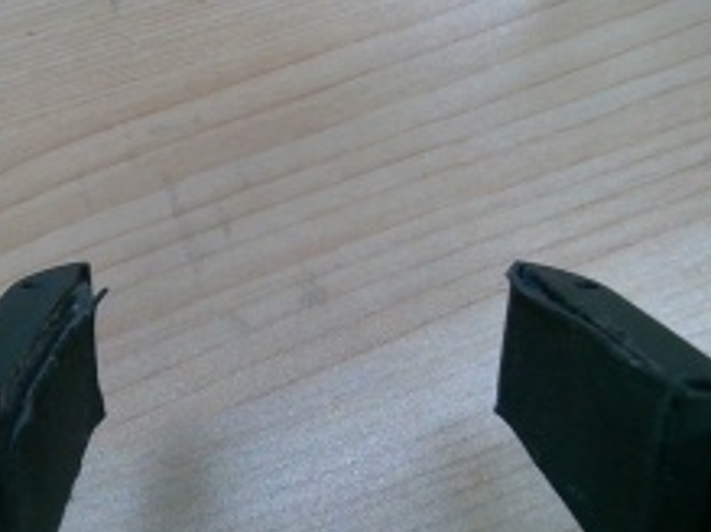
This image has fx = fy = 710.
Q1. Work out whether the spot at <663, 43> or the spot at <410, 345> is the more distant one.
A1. The spot at <663, 43>, by depth.

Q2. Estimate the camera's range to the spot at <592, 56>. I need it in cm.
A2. 17.6 centimetres, roughly.

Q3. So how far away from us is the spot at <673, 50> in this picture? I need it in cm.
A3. Looks like 17.8 centimetres.

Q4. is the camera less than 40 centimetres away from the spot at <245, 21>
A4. yep

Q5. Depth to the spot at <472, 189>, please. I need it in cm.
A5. Around 15.7 centimetres.

